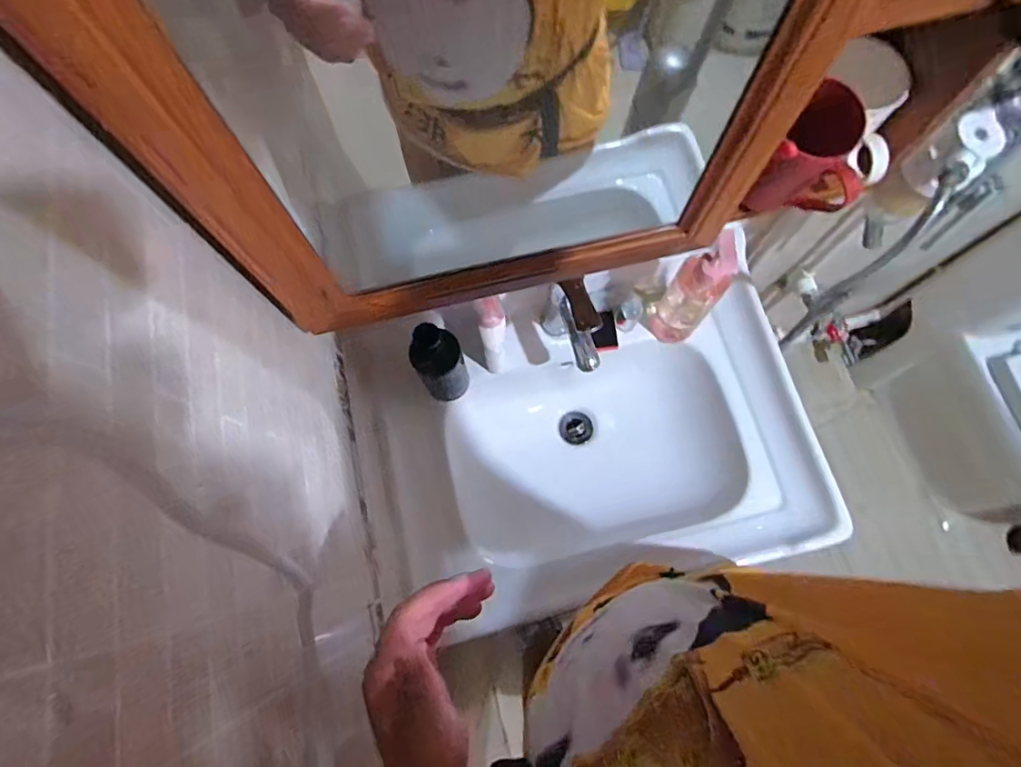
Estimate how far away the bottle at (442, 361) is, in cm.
72.8
